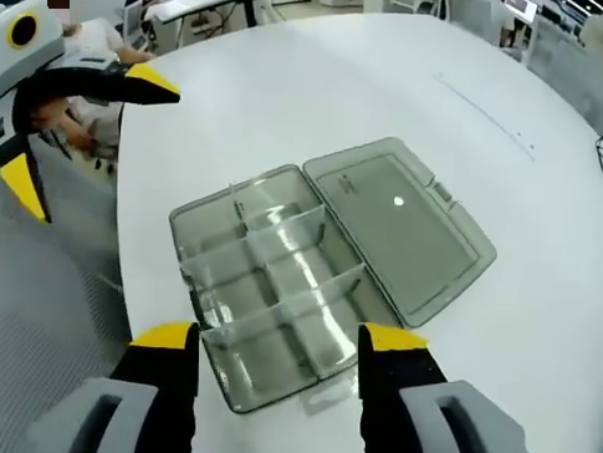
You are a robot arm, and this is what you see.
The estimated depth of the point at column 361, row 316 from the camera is 7.7 in.
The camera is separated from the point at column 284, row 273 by 8.6 in.
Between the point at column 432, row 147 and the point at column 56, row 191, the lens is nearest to the point at column 56, row 191.
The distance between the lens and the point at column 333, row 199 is 8.7 in.
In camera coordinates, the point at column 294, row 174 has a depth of 8.7 in.
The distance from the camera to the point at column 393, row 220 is 8.3 in.
